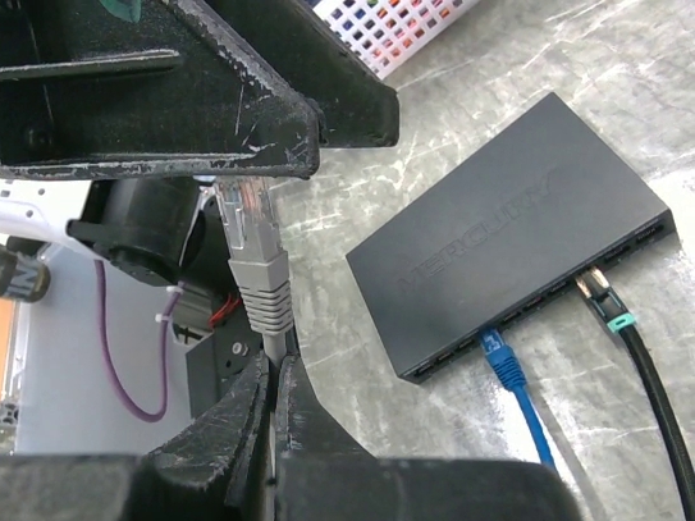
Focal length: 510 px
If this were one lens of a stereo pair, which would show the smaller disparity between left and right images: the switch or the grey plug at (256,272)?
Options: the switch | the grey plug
the switch

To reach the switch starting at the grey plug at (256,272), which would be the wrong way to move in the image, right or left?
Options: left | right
left

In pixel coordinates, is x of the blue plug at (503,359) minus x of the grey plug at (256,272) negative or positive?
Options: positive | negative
positive

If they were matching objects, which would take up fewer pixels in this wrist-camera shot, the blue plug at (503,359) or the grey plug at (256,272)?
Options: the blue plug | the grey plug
the blue plug

